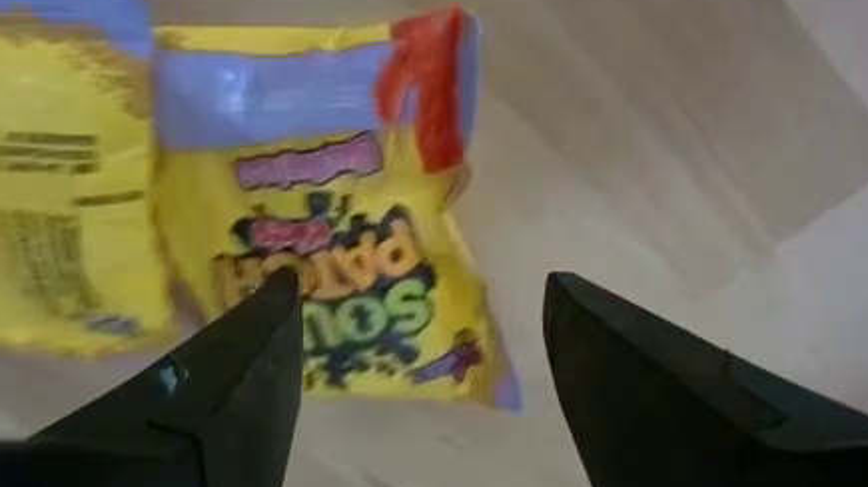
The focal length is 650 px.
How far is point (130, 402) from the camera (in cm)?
6.4
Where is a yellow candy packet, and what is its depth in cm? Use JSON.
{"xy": [314, 118], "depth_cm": 10.3}
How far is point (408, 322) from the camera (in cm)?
11.6
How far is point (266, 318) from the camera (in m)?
0.086
